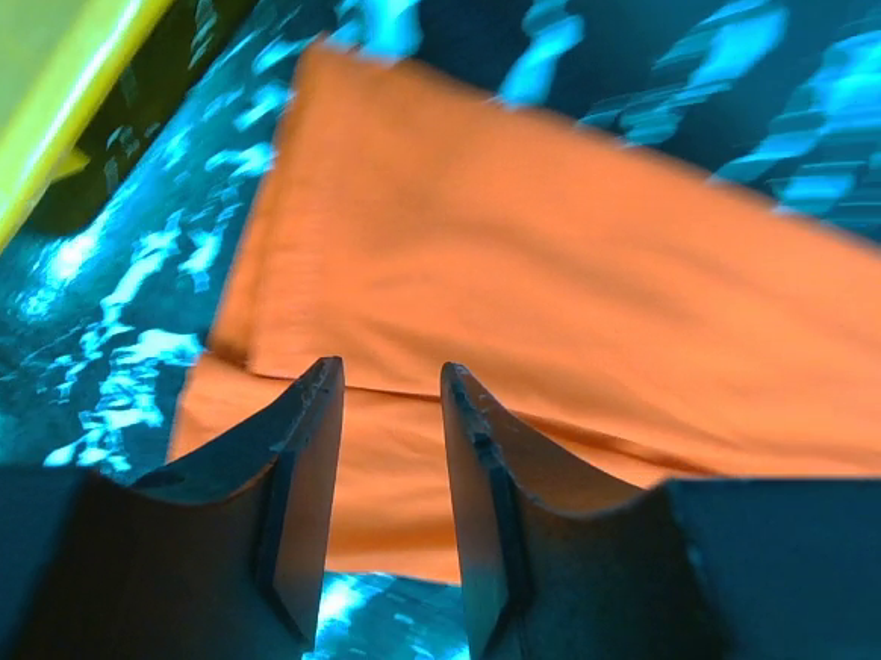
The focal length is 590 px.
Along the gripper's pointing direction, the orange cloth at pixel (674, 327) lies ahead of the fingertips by seven centimetres.
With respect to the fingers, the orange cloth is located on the right.
